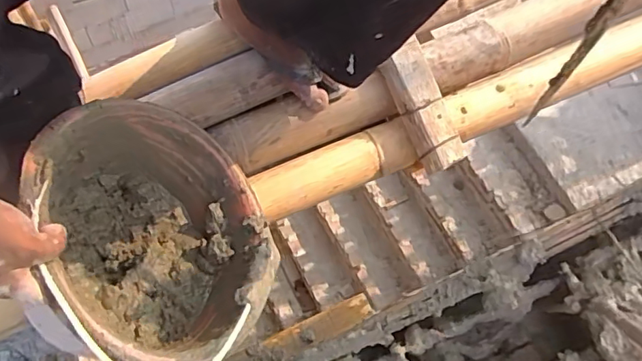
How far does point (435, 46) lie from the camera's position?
82.0 cm

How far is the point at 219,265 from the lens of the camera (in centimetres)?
61.9

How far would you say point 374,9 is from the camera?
0.551 meters

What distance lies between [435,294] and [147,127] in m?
0.369

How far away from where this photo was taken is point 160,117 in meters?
0.606

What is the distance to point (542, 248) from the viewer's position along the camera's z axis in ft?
1.482

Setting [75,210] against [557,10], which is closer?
[75,210]

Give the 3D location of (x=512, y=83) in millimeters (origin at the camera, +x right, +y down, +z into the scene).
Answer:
(277, -141, 818)

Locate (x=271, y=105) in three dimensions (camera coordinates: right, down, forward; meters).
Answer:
(-0.075, -0.110, 0.781)

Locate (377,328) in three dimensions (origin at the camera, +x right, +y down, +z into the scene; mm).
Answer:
(51, 137, 491)

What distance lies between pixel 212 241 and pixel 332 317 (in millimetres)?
169

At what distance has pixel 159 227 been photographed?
2.160ft

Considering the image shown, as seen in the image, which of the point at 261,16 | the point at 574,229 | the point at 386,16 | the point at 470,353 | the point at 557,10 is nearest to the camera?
the point at 574,229

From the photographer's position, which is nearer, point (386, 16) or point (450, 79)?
point (386, 16)

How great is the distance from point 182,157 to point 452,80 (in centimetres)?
41.7

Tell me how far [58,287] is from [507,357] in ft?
1.314

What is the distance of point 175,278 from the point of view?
1.998 feet

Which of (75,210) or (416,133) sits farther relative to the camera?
(416,133)

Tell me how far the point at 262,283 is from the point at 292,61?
324mm

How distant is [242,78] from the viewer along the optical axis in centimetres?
76.5

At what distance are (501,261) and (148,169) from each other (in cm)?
42.5

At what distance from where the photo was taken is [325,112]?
2.555ft

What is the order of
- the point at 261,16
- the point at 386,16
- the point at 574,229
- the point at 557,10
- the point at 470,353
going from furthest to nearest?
the point at 557,10
the point at 261,16
the point at 386,16
the point at 470,353
the point at 574,229
